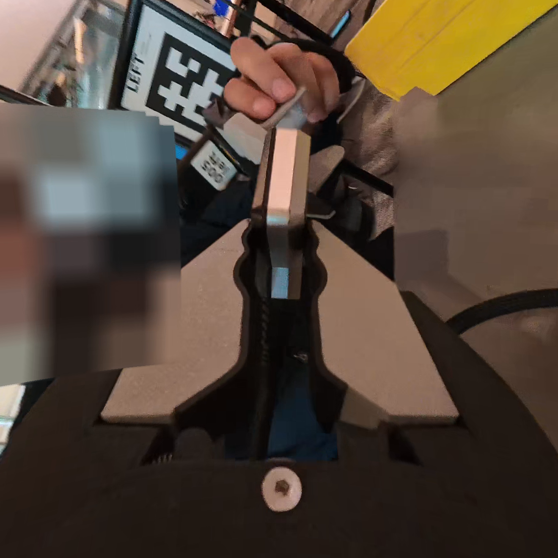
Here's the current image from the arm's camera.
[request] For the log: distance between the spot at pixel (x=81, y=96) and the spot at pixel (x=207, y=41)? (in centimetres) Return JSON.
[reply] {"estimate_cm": 426.1}
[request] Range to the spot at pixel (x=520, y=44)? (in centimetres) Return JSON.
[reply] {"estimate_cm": 24.0}
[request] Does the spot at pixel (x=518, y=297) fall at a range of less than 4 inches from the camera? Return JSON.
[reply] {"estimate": false}
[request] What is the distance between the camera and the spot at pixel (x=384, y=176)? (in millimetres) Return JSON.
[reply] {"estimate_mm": 1588}
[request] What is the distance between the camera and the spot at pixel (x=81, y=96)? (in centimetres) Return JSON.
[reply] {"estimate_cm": 384.6}
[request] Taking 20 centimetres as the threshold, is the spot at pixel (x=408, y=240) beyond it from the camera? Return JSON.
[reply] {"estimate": true}
